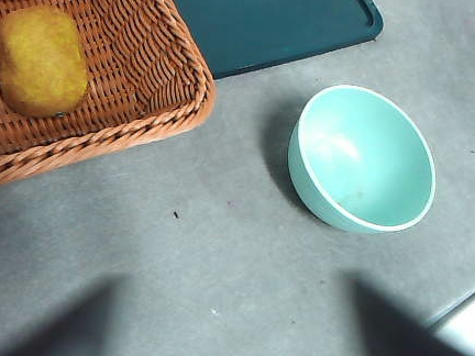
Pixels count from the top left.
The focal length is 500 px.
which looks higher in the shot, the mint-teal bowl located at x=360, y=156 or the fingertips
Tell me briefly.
In the shot, the mint-teal bowl located at x=360, y=156 appears higher than the fingertips.
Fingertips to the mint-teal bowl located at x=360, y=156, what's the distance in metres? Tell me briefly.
0.341 metres in a straight line.
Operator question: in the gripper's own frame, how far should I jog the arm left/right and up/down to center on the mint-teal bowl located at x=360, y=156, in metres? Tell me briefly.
Move the gripper 0.110 metres right and 0.077 metres down.
